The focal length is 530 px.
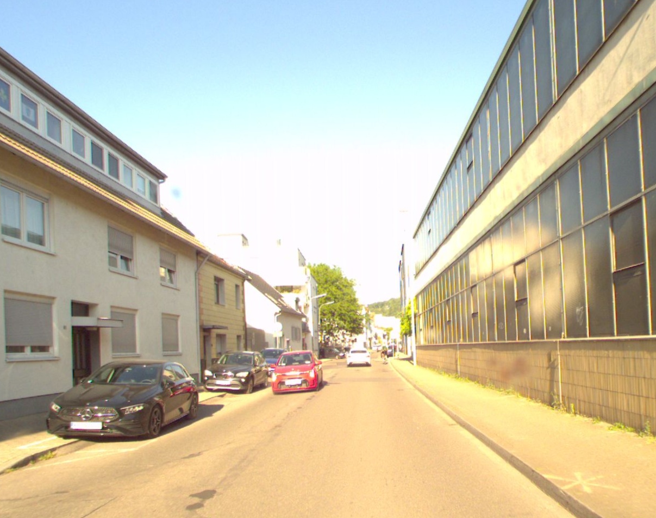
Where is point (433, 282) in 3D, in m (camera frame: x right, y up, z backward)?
(5.49, -1.21, -26.53)

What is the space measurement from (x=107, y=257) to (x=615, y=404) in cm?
1566

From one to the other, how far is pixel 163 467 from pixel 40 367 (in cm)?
874

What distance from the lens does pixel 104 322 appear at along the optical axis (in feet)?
52.2

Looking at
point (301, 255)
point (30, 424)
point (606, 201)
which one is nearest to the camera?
point (606, 201)

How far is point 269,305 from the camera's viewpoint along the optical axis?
42.6 metres

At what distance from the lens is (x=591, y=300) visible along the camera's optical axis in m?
9.18

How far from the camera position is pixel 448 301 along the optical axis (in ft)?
73.2

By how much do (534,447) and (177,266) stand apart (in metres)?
19.7

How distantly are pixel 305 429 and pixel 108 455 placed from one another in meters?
3.27

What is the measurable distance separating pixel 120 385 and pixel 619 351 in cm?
886

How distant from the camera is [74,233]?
16139mm

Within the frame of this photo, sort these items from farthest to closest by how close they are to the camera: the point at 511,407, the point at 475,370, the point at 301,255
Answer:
the point at 301,255 > the point at 475,370 > the point at 511,407

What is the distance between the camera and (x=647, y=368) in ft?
21.2

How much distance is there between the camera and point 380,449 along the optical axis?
729 centimetres

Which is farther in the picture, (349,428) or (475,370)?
(475,370)

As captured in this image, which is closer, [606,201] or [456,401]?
[606,201]

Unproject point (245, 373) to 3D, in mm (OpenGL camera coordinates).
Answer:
(-2984, -4259, -19725)

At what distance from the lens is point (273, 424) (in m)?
10.1

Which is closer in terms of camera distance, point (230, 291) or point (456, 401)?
point (456, 401)

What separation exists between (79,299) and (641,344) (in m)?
14.8

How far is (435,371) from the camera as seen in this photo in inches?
972

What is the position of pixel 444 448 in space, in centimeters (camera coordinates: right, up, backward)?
(172, -271, -721)
